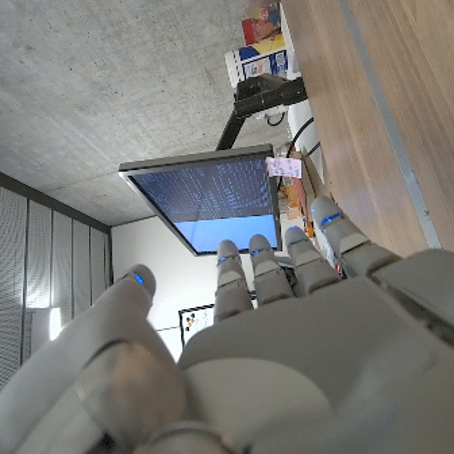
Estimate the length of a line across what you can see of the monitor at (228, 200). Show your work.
True size ~ 35.4 cm
Endpoints: (152, 207), (274, 196)
Apparent size = sqrt((274 - 152)**2 + (207 - 196)**2) = 122 px
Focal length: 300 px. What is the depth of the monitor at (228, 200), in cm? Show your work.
Depth = focal length * true size / apparent size = 300 * 35.4 / 122 = 87.0 cm
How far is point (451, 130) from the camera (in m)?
0.179
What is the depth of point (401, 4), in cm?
20.4
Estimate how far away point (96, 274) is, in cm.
236.8
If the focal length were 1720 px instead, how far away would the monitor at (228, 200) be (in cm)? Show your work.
Depth = focal length * true size / apparent size = 1720 * 35.4 / 122 = 499.1 cm
